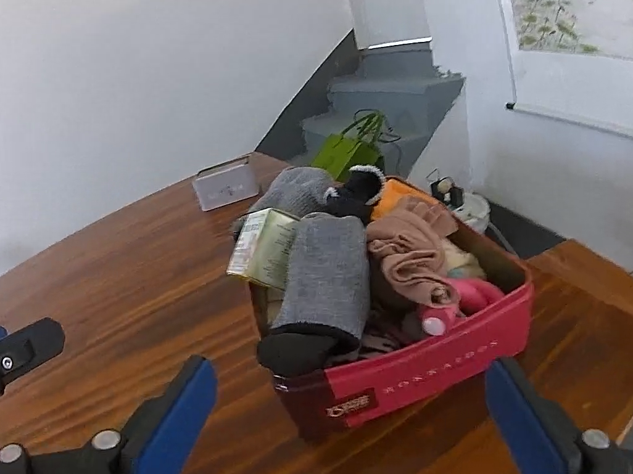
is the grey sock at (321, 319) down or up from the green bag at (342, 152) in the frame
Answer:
down
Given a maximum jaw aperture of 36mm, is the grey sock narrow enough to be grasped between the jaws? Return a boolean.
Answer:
false
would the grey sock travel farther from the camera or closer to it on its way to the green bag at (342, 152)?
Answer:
farther
